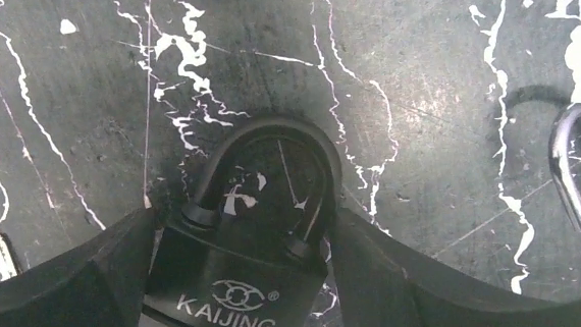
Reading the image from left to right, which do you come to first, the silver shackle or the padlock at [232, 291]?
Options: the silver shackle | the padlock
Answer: the padlock
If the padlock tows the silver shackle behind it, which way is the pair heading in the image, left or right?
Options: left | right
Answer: left
